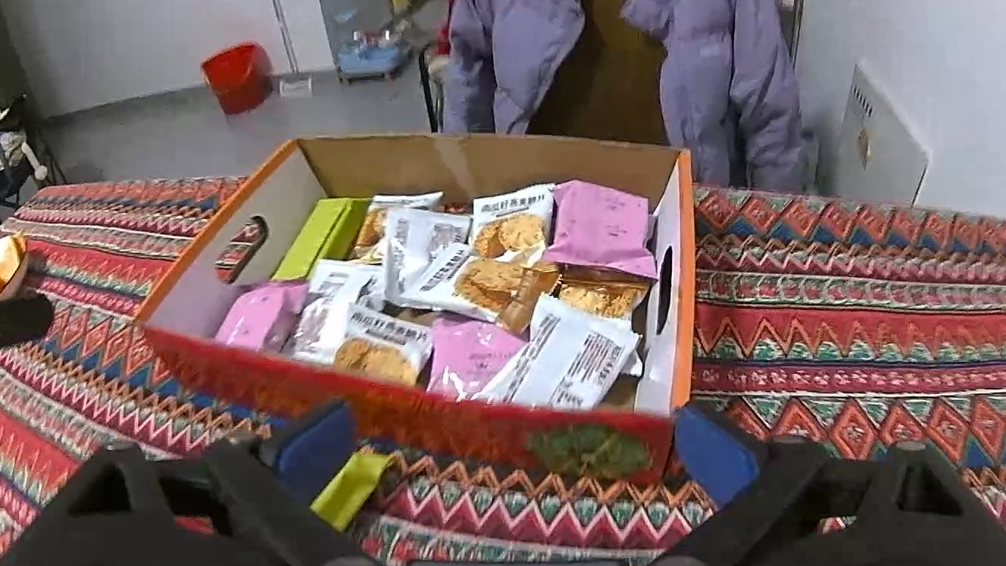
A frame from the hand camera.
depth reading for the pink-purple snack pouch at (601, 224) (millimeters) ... 381
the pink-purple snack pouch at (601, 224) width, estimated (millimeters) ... 63
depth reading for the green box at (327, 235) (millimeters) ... 422
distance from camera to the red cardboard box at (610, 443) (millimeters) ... 247
